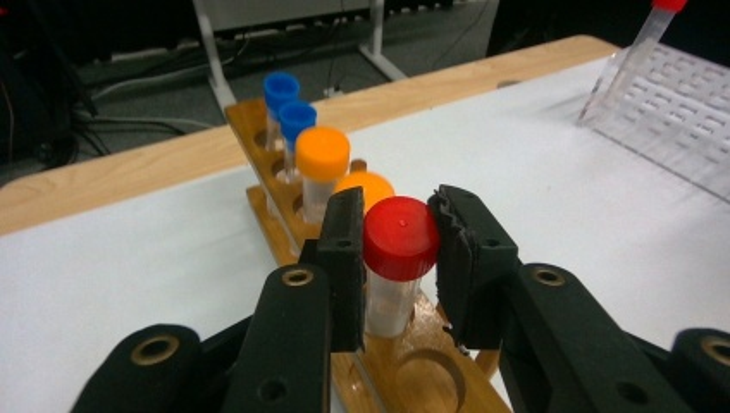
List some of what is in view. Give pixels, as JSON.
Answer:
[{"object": "red-capped clear tube", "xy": [391, 302]}]

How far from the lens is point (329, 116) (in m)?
0.420

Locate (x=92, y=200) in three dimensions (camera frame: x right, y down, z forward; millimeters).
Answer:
(-233, -6, 317)

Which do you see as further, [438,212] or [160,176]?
[160,176]

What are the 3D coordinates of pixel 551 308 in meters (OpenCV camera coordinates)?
(0.030, 0.017, 0.061)

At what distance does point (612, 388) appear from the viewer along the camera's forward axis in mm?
46

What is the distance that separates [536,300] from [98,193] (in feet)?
1.211

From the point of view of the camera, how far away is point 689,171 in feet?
1.088

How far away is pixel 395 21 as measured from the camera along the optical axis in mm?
2228

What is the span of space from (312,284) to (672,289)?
28.9 centimetres

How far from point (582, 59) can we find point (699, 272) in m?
0.397

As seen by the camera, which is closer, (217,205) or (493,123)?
(217,205)

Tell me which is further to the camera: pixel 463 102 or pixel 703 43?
pixel 703 43

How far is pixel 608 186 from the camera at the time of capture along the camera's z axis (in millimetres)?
322

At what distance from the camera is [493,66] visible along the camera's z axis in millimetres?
522

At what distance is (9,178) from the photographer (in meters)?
1.157

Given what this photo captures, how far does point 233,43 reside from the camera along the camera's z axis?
1853 millimetres

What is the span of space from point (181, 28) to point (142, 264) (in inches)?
76.77
